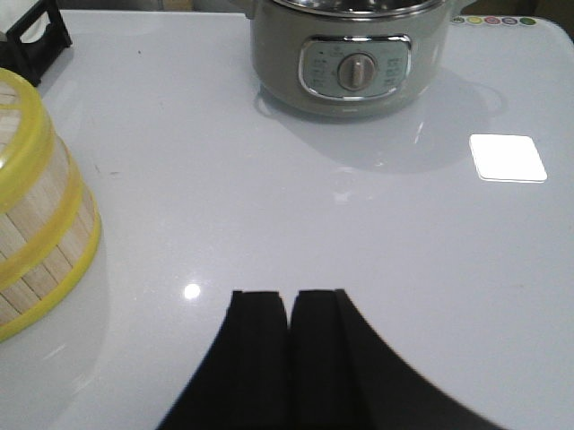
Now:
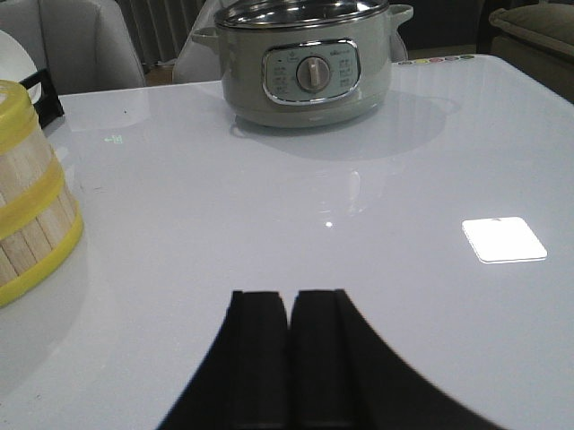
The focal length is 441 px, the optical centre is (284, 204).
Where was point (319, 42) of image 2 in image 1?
[369, 38]
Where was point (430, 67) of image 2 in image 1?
[485, 31]
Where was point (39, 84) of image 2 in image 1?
[44, 14]
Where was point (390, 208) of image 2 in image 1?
[416, 255]
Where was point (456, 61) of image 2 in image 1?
[515, 26]
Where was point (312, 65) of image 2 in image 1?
[357, 63]
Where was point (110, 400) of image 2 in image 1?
out of view
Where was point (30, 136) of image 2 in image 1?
[48, 164]
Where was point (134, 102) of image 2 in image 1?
[148, 36]
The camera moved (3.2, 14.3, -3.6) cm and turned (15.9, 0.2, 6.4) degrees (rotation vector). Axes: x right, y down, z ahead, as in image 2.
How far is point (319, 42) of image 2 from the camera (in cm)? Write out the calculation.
Match in image 1: (369, 38)
Lens distortion: small
Without the rotation = (369, 38) rotated by (-15.9, -0.2, -6.4) degrees = (351, 160)
Parallax in y = 160 - 42 = 118 px
Pixels from centre = 160 - 204 = -44 px
Depth = (focal length * move down - pixels from centre * move ahead) / parallax = (441 * 14.3 - (-44) * (-3.6)) / 118 = (6306.3 - 158.4) / 118 = 6147.9 / 118 = 52.1 cm
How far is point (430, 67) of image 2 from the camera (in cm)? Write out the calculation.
Match in image 1: (485, 31)
Lens distortion: small
Without the rotation = (485, 31) rotated by (-15.9, -0.2, -6.4) degrees = (457, 142)
Parallax in y = 142 - 67 = 75 px
Pixels from centre = 142 - 204 = -62 px
Depth = (focal length * move down - pixels from centre * move ahead) / parallax = (441 * 14.3 - (-62) * (-3.6)) / 75 = (6306.3 - 223.2) / 75 = 6083.1 / 75 = 81.1 cm
